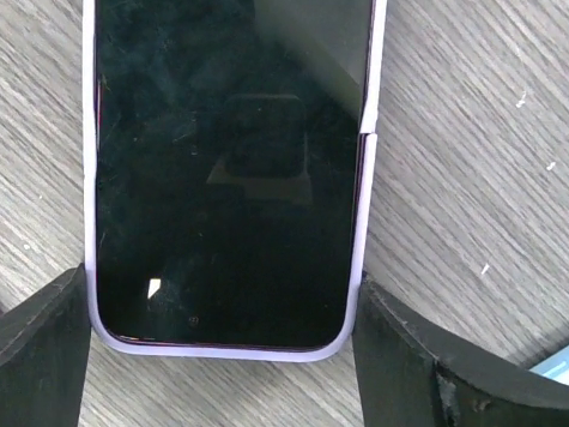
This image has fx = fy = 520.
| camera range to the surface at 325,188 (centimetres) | 13.5 |
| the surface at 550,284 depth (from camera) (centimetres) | 16.5 |
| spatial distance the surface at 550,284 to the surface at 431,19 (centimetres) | 8.7 |
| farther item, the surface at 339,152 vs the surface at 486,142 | surface at 486,142 |
